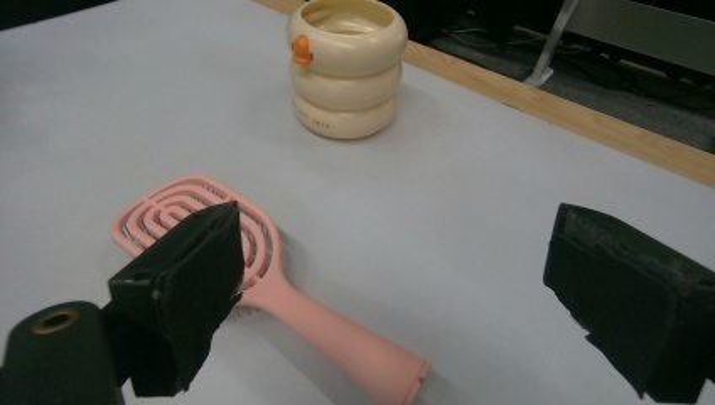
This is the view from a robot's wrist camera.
Q: Quick one: depth of the brush handle at (338, 329)? Tell me briefly.
A: Roughly 19.9 centimeters.
Q: Is it the spot at (252, 277) or the cup at (348, 68) that's closer to the camera? Tell me briefly.
A: The spot at (252, 277) is the nearer one.
Q: distance camera the spot at (420, 29)
Tell me briefly.
A: 173.2 centimeters, roughly.
